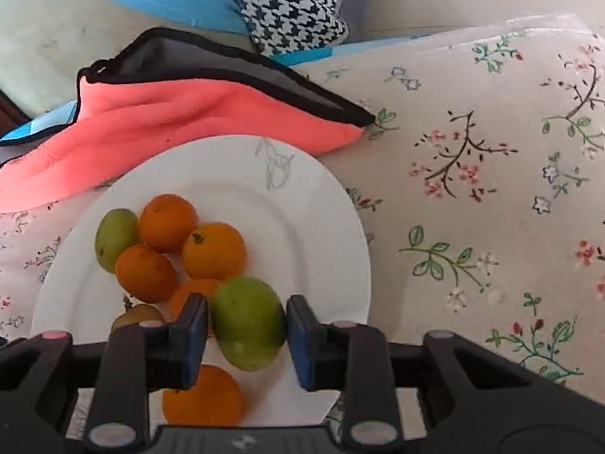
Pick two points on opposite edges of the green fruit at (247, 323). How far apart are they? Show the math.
Real span ≈ 3.1 cm
Endpoints: (242, 275), (253, 371)
Span in pixels = √((253 − 242)² + (371 − 275)²) = 97 px
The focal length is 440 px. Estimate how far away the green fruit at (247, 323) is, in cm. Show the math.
Distance from the camera = focal length × real span / span in pixels = 440 × 3.1 / 97 = 14.1 cm
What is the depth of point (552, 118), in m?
0.184
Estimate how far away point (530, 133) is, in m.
0.188
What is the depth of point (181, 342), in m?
0.098
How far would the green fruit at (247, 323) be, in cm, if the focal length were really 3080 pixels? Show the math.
Distance from the camera = focal length × real span / span in pixels = 3080 × 3.1 / 97 = 98.4 cm
